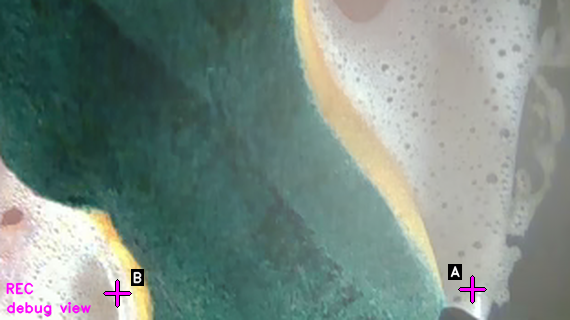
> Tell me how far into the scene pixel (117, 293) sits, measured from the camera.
~5.1in
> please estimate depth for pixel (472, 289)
~5.4in
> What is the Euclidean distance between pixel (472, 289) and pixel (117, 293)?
~3.1in
